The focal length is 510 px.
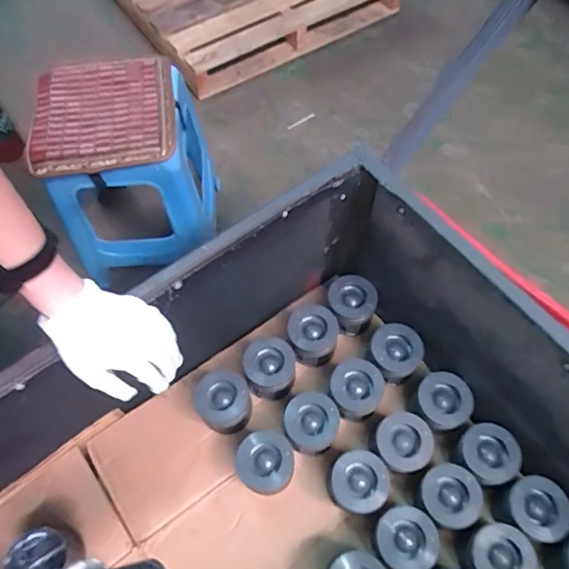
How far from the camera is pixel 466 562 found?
727mm

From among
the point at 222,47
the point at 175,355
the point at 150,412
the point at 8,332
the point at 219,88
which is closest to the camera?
the point at 175,355

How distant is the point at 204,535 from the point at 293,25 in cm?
147.8

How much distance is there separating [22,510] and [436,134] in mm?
1506

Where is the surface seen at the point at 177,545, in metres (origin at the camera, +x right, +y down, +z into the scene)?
(-0.160, 0.391, 0.757)

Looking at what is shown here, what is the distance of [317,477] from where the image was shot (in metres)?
0.801

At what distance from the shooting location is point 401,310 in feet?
2.906

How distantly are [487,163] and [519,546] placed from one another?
4.039ft

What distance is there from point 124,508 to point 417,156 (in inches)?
50.27

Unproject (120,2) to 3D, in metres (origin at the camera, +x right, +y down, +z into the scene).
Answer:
(-0.541, -0.926, 1.663)

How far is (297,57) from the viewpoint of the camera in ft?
5.568

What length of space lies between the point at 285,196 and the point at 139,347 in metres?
0.270

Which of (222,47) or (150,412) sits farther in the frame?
(222,47)

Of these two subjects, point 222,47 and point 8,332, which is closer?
point 8,332

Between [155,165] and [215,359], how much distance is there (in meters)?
0.384

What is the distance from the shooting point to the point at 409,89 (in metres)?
1.671

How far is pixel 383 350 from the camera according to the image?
2.739 ft

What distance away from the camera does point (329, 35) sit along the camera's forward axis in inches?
66.12

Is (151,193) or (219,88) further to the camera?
(219,88)

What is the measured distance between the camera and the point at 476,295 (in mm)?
647

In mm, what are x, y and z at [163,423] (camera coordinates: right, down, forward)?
(-202, 231, 842)

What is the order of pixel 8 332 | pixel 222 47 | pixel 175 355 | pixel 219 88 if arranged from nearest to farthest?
1. pixel 175 355
2. pixel 8 332
3. pixel 222 47
4. pixel 219 88

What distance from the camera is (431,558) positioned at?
2.254 feet
